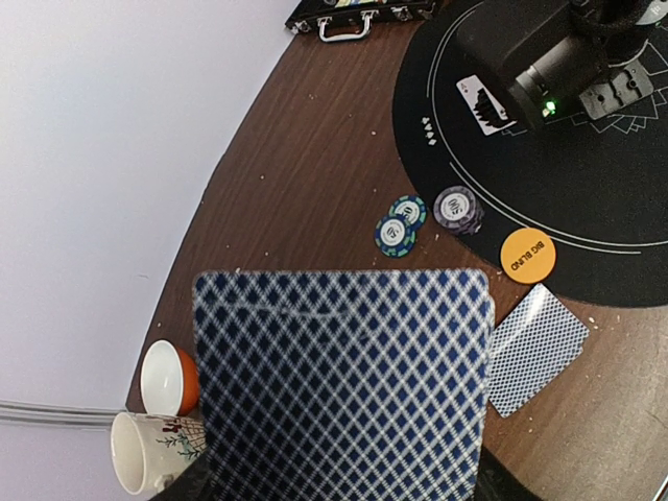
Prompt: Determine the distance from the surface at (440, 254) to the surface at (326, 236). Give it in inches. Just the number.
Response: 5.4

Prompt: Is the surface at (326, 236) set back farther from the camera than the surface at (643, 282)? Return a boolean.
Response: true

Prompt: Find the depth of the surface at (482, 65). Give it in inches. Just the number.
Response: 5.4

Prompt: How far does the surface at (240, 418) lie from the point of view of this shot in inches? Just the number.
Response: 2.4

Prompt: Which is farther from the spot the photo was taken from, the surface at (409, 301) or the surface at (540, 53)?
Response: surface at (540, 53)

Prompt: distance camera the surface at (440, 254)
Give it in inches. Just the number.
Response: 12.6

